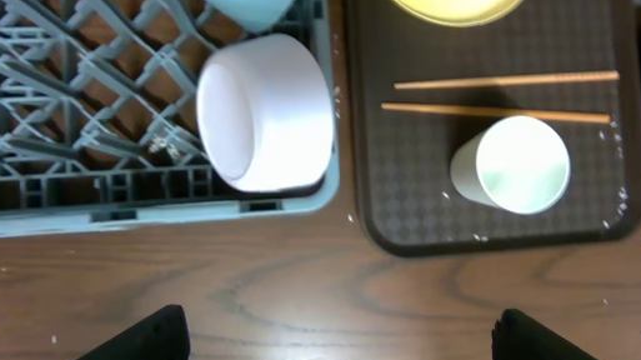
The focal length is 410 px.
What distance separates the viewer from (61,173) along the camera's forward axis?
1.140 ft

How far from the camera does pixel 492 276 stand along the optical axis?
1.275ft

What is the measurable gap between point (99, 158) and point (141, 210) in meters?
0.119

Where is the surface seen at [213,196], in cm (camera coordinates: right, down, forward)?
(-9.1, 1.5, 35.4)

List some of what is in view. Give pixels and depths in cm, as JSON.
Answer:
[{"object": "white bowl", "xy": [268, 113], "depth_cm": 25.2}]

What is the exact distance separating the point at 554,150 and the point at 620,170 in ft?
0.519

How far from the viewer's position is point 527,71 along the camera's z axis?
39.9 centimetres

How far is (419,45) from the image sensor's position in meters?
0.392

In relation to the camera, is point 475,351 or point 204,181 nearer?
point 204,181

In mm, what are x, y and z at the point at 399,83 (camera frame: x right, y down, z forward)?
(76, -93, 388)

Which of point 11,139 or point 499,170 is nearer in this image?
point 499,170

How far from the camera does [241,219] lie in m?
0.373

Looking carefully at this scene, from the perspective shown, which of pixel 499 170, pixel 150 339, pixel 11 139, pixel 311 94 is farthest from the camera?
pixel 11 139

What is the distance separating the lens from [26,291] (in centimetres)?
35.7

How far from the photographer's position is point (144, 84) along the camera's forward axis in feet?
1.184

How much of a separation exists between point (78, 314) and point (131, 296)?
0.046m

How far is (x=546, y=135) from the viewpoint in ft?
1.014

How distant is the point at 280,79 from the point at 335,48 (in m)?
0.148
